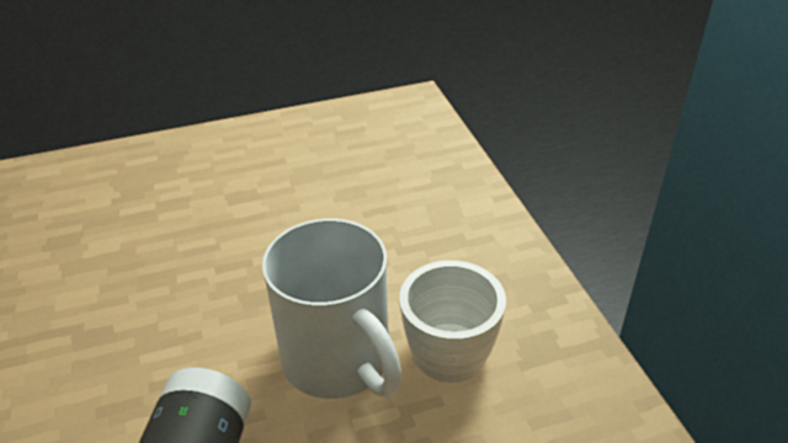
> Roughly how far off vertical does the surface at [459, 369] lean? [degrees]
approx. 12 degrees
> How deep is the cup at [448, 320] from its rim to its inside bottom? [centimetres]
approx. 4.8 cm
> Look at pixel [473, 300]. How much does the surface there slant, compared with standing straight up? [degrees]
approx. 9 degrees
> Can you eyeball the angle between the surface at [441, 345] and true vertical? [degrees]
approx. 3 degrees
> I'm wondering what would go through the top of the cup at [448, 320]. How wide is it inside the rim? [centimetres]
approx. 5.5 cm
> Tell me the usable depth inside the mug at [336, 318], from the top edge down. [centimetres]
approx. 8.3 cm
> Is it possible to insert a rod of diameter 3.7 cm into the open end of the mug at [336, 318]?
yes
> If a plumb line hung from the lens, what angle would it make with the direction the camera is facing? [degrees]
approx. 49 degrees
